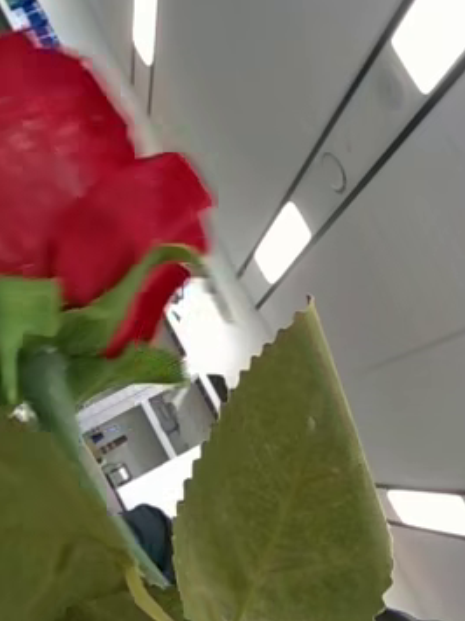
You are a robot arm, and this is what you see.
Query: What's the camera depth reading for the spot at pixel (238,67)? No need to be exact.
Result: 4.3 metres.
Query: How far is the spot at pixel (60,6) from where the picture was taken? No need to be exact.
Result: 6.3 metres.
Query: How far is the spot at pixel (123,28) from where the picture was taken? No need to be exact.
Result: 5.8 metres.
Query: Which is at a greater distance from the camera, the spot at pixel (324,214) or the spot at pixel (348,55)?
Result: The spot at pixel (324,214).
Query: How far from the camera would you say the spot at pixel (221,123) is? No need to be exact.
Result: 4.9 metres.
Query: Could you check if the spot at pixel (21,11) is closer to the camera than 3 metres? (Y/N)
Result: N.
